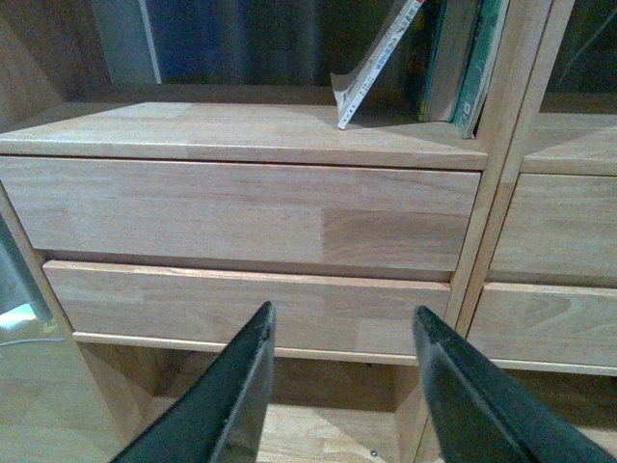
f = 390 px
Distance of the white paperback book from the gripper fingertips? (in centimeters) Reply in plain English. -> roughly 42.4 cm
